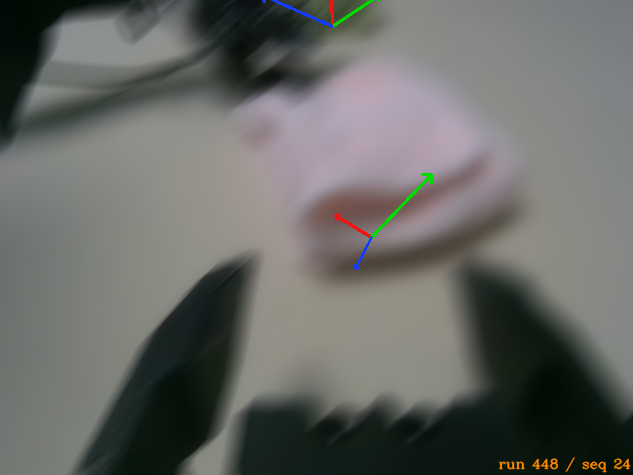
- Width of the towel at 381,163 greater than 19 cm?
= Nope.
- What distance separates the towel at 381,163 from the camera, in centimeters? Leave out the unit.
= 19.7
